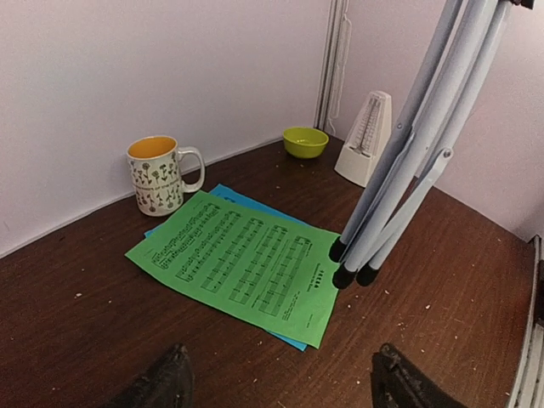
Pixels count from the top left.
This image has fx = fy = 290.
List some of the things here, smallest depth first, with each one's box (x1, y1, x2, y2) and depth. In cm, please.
- folded gray music stand: [330, 0, 533, 289], 14.5 cm
- green sheet music: [126, 192, 337, 348], 40.9 cm
- white floral mug: [128, 135, 205, 217], 43.4 cm
- blue paper sheet: [144, 184, 307, 351], 54.7 cm
- white metronome: [335, 91, 392, 187], 56.8 cm
- lime green bowl: [283, 128, 329, 159], 71.8 cm

